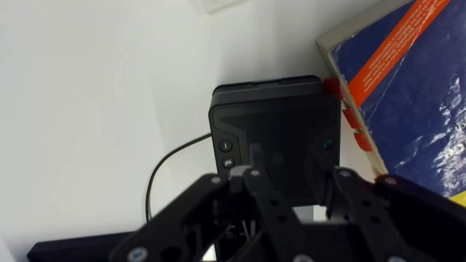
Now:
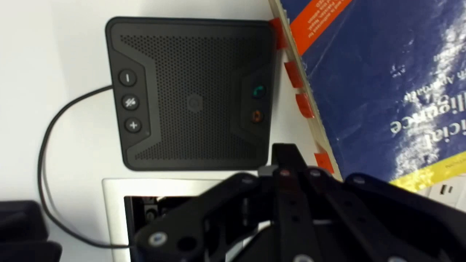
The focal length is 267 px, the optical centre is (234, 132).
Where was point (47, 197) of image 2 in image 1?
hidden
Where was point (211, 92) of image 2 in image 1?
[289, 148]
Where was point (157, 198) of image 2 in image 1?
hidden
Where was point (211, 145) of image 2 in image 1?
[291, 187]
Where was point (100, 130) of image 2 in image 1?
[191, 173]
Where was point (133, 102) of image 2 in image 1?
[230, 162]
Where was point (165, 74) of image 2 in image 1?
[254, 140]
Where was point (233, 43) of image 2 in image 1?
[305, 112]
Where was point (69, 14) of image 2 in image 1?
[165, 91]
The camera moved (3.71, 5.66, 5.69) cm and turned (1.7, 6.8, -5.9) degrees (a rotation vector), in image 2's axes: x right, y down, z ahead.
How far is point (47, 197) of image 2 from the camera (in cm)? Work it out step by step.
Same point in image 1: hidden, so can't triangulate
Depth ≈ 30.0 cm
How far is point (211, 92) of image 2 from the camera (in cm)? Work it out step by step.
Same point in image 1: (289, 148)
Lens distortion: small
Without the rotation = (289, 148) rotated by (-1.7, -6.8, 5.9) degrees = (254, 160)
Disparity in y = 160 - 92 = 68 px
Pixels from centre = 160 - 132 = 28 px
Depth = (focal length * move down - pixels from centre * move ahead) / disparity = (267 * 5.66 - 28 * 5.69) / 68 = (1511.22 - 159.32) / 68 = 1351.9 / 68 = 19.9 cm
